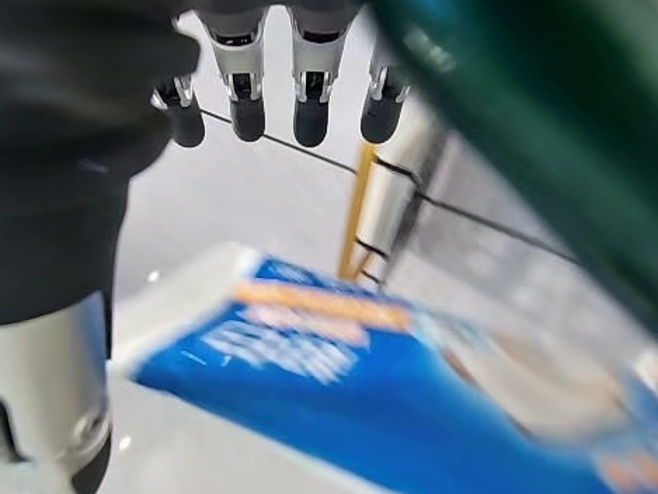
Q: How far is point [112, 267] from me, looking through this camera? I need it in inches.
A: 3 inches
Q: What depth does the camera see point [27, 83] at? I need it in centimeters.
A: 4 centimeters
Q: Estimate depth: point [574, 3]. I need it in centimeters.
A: 13 centimeters
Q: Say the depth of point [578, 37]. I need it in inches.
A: 5 inches
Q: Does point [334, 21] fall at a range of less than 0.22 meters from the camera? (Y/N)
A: Y
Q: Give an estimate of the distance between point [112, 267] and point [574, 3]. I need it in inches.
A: 5 inches
